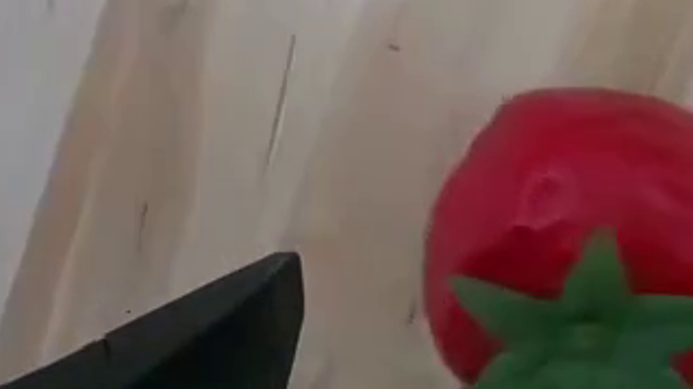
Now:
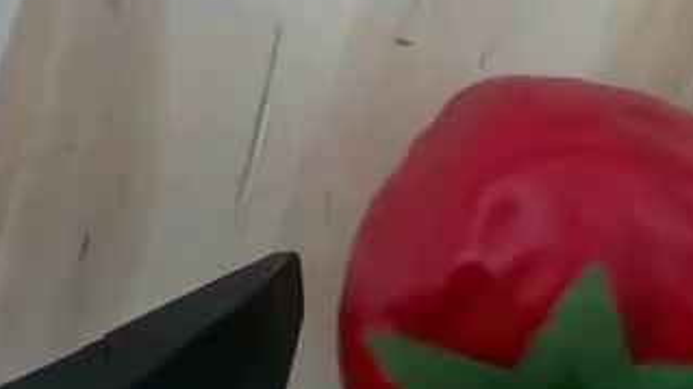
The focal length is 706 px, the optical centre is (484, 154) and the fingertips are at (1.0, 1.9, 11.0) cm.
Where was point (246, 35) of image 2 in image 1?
[268, 44]
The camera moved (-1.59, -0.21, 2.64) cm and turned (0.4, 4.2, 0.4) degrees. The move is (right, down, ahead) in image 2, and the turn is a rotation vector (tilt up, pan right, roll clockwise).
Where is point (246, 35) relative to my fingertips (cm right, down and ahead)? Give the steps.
In image 1: (268, 44)
Lens distortion: small
Corrected for the turn = (268, 44) rotated by (-0.4, -4.2, -0.4) degrees = (209, 48)
Disparity in x = 209 - 246 = -37 px
Pixels from centre = 209 - 484 = -275 px
Depth = (focal length * move right - pixels from centre * move ahead) / disparity = (706 * (-1.59) - (-275) * 2.64) / (-37) = (-1122.54 - (-726)) / (-37) = -396.54 / (-37) = 10.7 cm
Right of the camera = (x - centre x) * depth / focal length = (246 - 484) * 10.7 / 706 = -3.6 cm
Down from the camera = (y - centre y) * depth / focal length = (35 - 154) * 10.7 / 706 = -1.8 cm
Offset = (right, down, depth) - fingertips = (-3.6, -1.8, 10.7) - (1.0, 1.9, 11.0) = (-4.6, -3.7, -0.3) cm
Between the fingers? no
